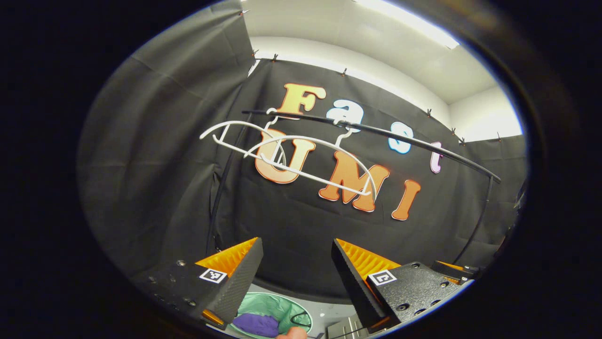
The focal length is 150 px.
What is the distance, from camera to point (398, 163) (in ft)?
2.554

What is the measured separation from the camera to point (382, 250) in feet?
2.353

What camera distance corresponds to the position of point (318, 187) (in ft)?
2.649

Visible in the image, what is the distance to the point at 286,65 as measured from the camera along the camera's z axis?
0.858 metres

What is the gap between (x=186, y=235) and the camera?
60.8 cm

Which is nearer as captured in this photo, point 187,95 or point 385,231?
point 187,95

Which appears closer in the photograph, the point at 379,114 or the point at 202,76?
the point at 202,76

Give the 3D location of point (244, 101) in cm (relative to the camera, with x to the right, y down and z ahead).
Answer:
(-37.3, -52.3, 85.7)

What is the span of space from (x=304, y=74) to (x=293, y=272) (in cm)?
156.3

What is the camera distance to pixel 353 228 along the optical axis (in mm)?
785

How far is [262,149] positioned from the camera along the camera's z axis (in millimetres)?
841

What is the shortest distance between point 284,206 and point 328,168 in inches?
13.41

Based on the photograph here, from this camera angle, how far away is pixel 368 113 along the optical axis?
804 millimetres

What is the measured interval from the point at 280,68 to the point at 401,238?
157.9 cm

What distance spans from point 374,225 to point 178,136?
1.177 m

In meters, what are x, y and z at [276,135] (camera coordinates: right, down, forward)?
(-0.138, -0.233, 0.837)

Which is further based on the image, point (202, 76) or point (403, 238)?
point (403, 238)

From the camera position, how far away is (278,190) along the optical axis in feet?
2.729

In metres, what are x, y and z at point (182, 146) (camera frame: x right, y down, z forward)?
(-0.565, -0.135, 0.547)

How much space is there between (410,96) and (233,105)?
1.494m

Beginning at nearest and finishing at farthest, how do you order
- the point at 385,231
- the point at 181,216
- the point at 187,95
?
the point at 187,95 < the point at 181,216 < the point at 385,231

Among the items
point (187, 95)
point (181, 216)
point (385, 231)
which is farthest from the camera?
point (385, 231)

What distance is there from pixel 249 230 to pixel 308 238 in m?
0.375
